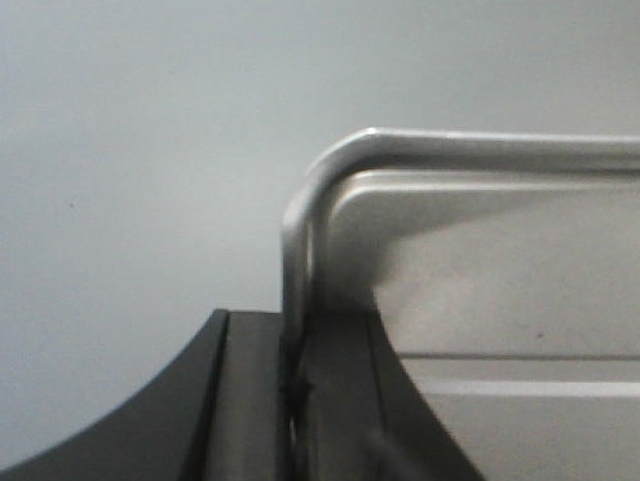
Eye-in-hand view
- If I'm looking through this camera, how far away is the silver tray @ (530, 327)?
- 5 in
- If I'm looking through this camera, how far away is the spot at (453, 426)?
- 5 in
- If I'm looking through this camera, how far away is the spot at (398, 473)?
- 3 in
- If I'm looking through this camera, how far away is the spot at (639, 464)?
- 5 in
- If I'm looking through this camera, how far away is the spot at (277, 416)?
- 4 in
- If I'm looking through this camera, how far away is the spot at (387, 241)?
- 5 in
